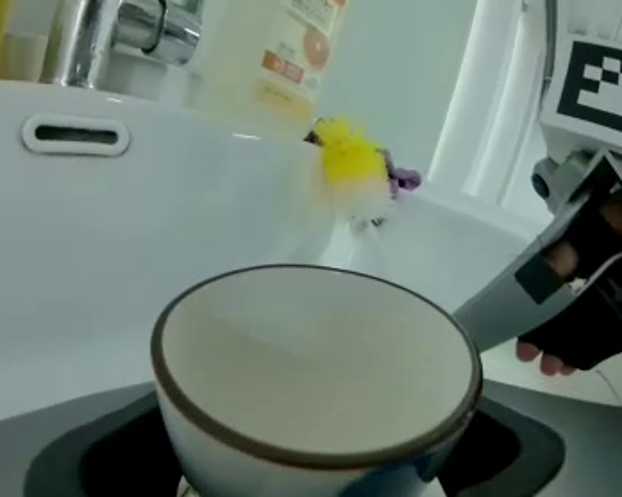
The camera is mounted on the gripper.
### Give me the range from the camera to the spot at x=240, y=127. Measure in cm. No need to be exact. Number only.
18

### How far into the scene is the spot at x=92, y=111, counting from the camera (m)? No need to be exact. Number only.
0.10

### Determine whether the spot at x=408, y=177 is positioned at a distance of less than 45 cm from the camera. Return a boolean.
True

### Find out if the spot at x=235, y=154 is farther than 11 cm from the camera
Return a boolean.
True

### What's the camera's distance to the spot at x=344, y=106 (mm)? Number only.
608

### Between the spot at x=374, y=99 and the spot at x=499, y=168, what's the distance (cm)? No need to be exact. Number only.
192

